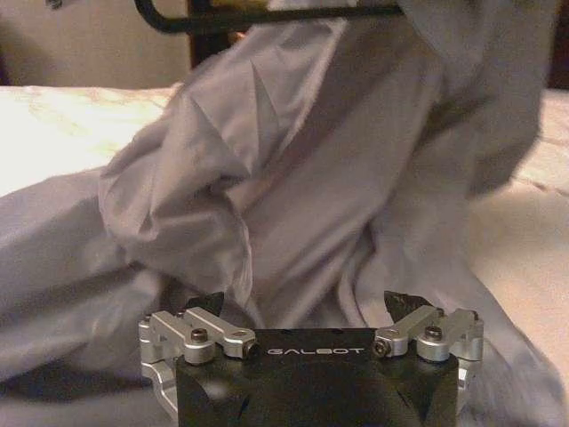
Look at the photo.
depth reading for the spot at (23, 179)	0.47 m.
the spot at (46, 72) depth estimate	2.88 m.
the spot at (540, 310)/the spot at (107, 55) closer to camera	The spot at (540, 310).
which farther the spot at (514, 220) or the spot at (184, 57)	The spot at (184, 57).
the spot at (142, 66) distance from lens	3.36 m.
